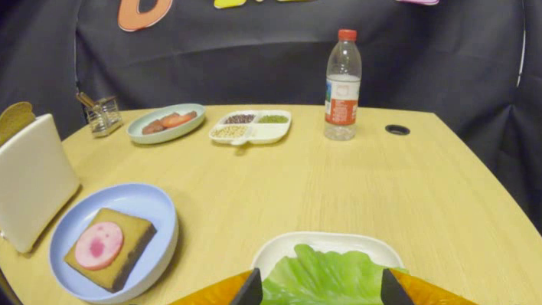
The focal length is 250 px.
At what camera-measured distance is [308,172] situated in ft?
1.191

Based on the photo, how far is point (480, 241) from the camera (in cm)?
17.9

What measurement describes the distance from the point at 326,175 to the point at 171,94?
76.5cm

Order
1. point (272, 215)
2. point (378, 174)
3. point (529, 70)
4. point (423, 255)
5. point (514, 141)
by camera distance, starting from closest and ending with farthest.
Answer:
point (423, 255)
point (272, 215)
point (378, 174)
point (529, 70)
point (514, 141)

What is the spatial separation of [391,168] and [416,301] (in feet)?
0.990

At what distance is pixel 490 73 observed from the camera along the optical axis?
52.7cm

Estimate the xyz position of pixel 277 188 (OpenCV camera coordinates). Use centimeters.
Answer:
(0.8, 5.5, 33.4)

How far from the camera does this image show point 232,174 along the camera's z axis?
38.0cm

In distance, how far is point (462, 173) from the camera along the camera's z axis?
1.000 feet

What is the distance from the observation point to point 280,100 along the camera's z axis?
2.642 feet

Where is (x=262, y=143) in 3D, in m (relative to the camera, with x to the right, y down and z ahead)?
(-0.017, -0.019, 0.470)

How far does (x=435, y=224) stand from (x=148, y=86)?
1.030 meters

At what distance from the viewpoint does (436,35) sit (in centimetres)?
56.1

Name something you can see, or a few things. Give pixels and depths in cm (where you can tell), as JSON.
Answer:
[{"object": "brown bread", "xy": [130, 239], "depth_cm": 22.1}, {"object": "pale green dish", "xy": [168, 122], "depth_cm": 57.1}, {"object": "wooden table", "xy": [371, 182], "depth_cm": 32.1}, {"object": "small clear holder", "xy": [103, 115]}, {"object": "white tray", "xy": [325, 243], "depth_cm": 22.0}, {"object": "white divided dish", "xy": [251, 127], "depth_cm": 50.5}]

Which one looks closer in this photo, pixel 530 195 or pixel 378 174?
pixel 378 174

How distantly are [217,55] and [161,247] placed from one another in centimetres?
73.3

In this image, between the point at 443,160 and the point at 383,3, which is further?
the point at 383,3

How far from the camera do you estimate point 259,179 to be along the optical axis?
35.8cm
